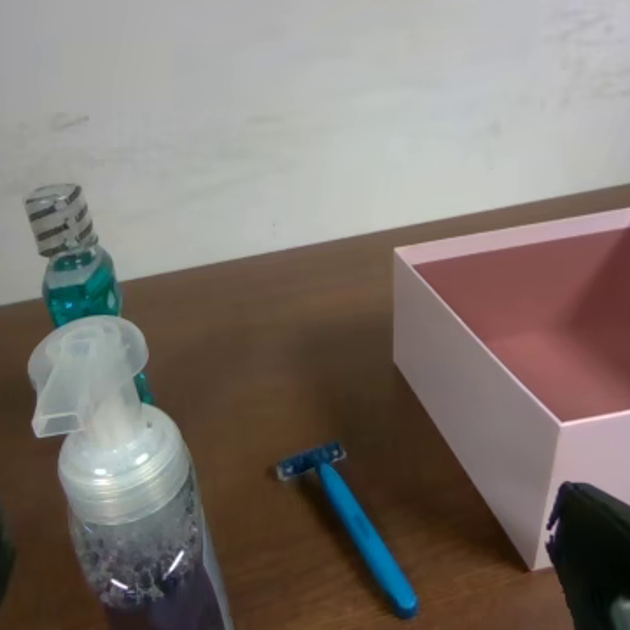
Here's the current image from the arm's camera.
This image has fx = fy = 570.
**How far to go forward till I'm level with the green mouthwash bottle? In millimeters, please.**
About 209 mm.

**Estimate how much forward motion is left before the fingertips draw level with the blue razor. In millimeters, please.**
About 195 mm.

**Which direction, left or right, aligns the end effector with the blue razor?**
Right.

**Does reaching the green mouthwash bottle mean moving the hand left or right?**
Left.

